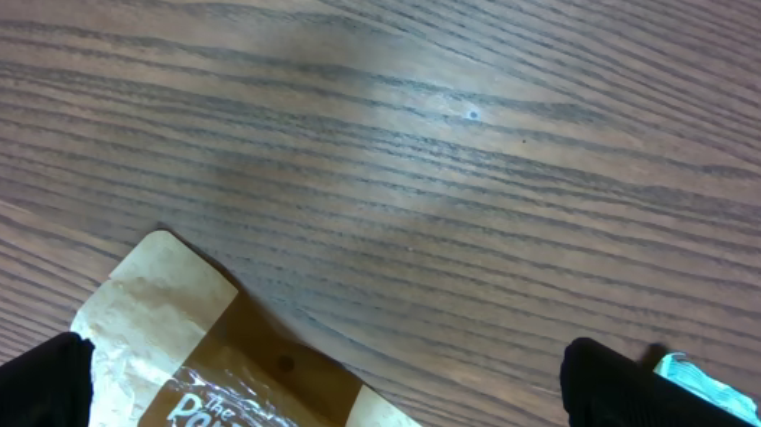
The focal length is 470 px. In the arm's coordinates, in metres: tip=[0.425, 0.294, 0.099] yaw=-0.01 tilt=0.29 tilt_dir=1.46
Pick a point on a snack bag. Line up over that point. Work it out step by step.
Snack bag: pixel (208, 383)
Going straight down, the gripper lands at: (331, 237)
Gap right in the image ≈ -0.047 m
Gap up in the image ≈ -0.051 m
Image right, in the arm's axes = (cos(yaw), sin(yaw)) = (cos(-0.01), sin(-0.01)) = (1.000, -0.010)
Image up, in the arm's axes = (-sin(yaw), cos(yaw)) = (0.010, 1.000)
Move = gap right × image right + gap up × image up = -0.047 × (1.000, -0.010) + (-0.051) × (0.010, 1.000) = (-0.048, -0.051) m
Target = tip + move = (0.425, 0.294) + (-0.048, -0.051) = (0.377, 0.243) m
Length of the move = √((-0.048)² + (-0.051)²) = 0.070 m
Lined up to begin with (within 0.02 m)? 0.070 ≥ 0.02, so no
